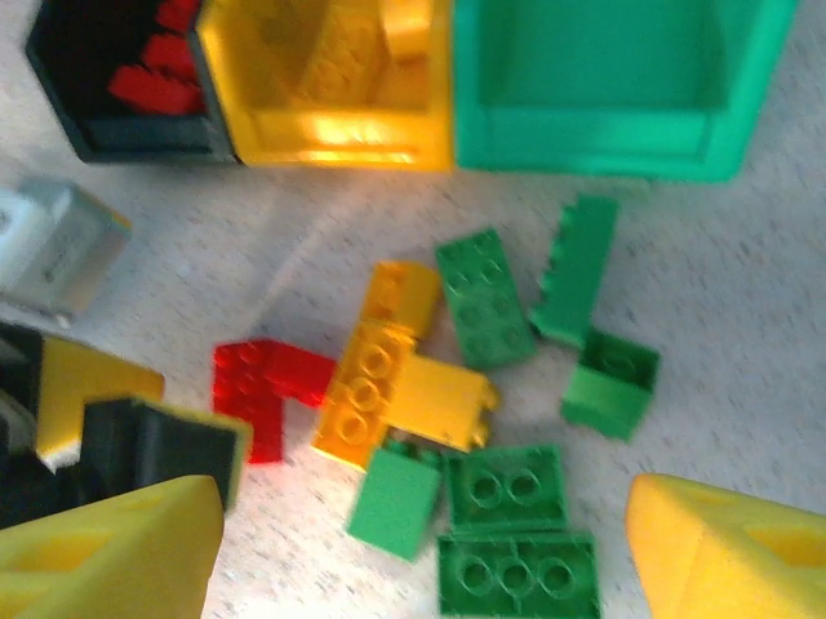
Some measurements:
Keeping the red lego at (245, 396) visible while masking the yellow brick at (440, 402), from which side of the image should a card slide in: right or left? right
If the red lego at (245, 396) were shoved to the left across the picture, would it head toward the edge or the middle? the edge
